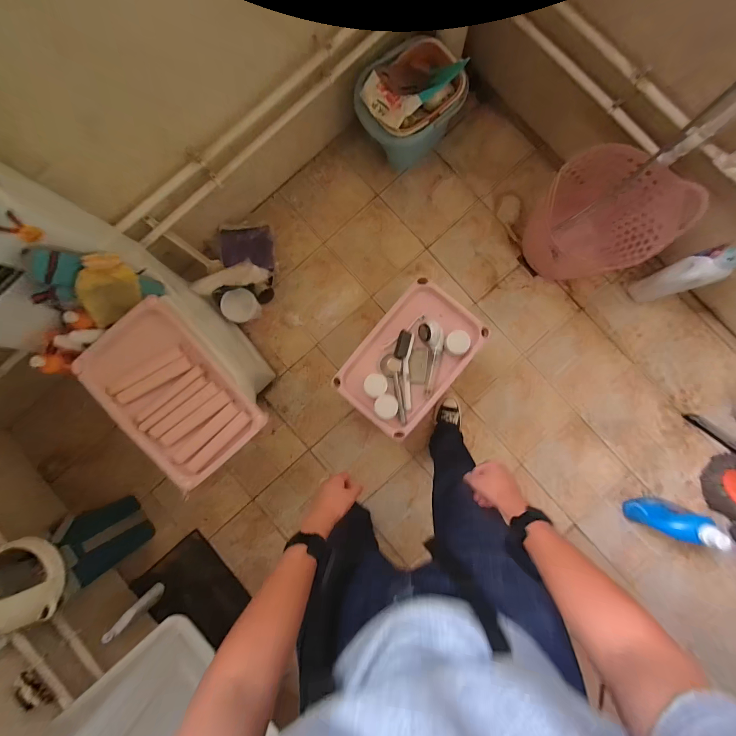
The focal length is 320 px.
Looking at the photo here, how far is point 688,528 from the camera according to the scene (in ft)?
3.28

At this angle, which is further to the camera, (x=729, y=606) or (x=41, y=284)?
(x=729, y=606)

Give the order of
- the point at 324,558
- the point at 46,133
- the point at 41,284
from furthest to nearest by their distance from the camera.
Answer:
1. the point at 46,133
2. the point at 41,284
3. the point at 324,558

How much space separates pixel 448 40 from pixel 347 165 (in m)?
0.52

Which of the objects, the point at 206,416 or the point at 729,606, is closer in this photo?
the point at 206,416

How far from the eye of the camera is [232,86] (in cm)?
120.3

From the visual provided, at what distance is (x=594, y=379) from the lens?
4.108 feet

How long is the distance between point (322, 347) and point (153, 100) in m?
0.97

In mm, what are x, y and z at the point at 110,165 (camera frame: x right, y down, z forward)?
(-786, -617, 966)

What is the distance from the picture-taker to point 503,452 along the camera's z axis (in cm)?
121.6

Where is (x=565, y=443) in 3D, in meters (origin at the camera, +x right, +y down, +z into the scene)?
(0.773, 0.298, 1.241)

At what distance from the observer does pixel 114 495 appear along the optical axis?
129.5 cm

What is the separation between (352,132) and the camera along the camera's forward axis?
1273 mm

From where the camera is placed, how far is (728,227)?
0.95 meters

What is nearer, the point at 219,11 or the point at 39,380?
the point at 219,11

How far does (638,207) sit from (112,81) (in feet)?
5.46

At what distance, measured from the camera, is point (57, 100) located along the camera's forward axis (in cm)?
80.7

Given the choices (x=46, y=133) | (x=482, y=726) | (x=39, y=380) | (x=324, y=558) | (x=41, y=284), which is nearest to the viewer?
(x=482, y=726)

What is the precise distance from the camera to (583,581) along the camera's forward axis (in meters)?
0.36

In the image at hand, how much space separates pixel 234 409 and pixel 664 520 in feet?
4.71

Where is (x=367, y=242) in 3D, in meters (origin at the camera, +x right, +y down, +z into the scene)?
(-0.003, -0.516, 1.298)

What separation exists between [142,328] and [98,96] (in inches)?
27.24

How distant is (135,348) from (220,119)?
39.36 inches
